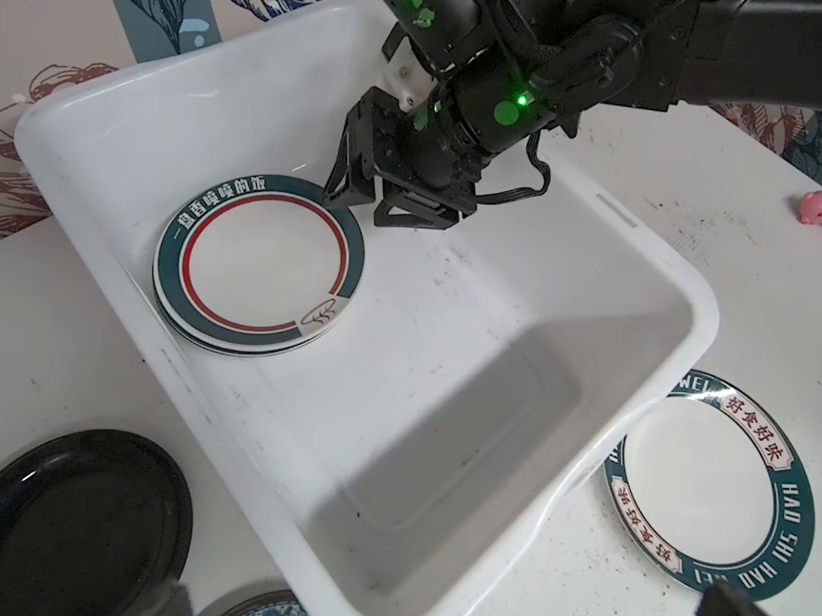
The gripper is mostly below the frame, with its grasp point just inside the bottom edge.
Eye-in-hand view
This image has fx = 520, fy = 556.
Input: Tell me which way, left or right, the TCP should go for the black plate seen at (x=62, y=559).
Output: Left.
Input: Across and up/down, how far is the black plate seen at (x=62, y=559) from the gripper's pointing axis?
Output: Left by 25.3 centimetres; down by 21.2 centimetres.
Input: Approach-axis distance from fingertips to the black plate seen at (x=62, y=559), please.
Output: 18.4 centimetres.
